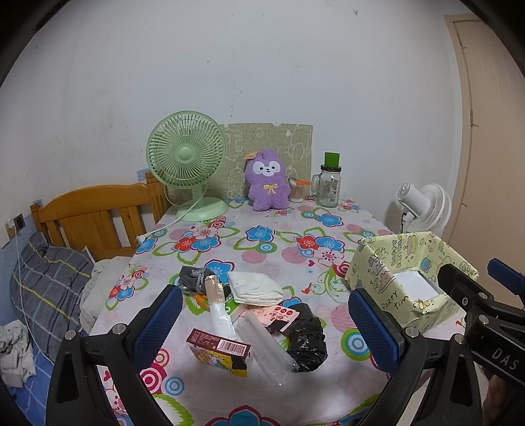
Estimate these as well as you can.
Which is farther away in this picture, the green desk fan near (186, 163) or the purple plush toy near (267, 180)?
the purple plush toy
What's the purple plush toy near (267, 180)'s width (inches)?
5.1 in
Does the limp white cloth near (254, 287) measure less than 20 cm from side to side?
yep
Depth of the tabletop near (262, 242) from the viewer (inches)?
18.9 in
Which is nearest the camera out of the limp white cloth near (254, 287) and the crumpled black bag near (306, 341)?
the crumpled black bag
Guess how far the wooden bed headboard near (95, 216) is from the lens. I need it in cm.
65.5 cm
